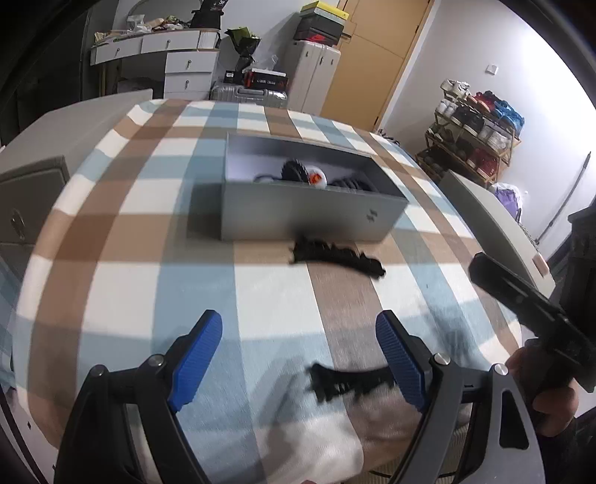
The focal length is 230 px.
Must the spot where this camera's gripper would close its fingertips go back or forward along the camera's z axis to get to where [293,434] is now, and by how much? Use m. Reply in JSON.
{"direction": "back", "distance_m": 0.019}

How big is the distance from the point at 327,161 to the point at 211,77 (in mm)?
1470

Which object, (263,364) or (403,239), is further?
(403,239)

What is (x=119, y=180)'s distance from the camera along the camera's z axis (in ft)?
0.676

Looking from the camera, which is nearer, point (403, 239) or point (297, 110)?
point (403, 239)

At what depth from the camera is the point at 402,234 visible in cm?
28.4

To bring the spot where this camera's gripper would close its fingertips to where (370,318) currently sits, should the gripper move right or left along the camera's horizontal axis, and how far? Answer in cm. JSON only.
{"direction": "right", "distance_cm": 6.2}

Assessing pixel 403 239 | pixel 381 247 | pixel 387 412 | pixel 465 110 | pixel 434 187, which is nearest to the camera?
pixel 387 412

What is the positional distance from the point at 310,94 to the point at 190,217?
5.197ft

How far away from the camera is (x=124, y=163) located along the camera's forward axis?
22.8cm

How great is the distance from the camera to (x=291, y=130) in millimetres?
425

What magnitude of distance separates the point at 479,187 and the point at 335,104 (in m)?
1.868

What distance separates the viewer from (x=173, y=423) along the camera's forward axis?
43mm

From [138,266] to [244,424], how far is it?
143 millimetres

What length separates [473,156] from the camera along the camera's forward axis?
106.2 cm

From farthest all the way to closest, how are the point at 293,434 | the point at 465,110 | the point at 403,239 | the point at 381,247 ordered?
the point at 465,110, the point at 403,239, the point at 381,247, the point at 293,434

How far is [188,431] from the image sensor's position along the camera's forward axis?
0.308ft

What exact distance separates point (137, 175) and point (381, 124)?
2.569 metres

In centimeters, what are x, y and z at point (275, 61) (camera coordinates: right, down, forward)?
(-16.8, -136.8, 118.9)

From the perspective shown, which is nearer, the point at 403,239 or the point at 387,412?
the point at 387,412

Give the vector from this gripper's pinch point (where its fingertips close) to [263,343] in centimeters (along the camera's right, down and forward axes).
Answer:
(-2.4, 2.6, 1.8)

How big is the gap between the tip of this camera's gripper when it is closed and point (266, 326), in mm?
39

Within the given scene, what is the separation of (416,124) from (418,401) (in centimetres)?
239.2

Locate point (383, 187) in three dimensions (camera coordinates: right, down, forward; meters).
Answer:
(0.099, -0.078, 0.249)

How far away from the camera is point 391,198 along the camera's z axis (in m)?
0.202

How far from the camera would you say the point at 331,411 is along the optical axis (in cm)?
12.7

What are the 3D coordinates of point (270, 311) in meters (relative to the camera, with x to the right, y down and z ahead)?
(-0.021, 0.043, 0.166)
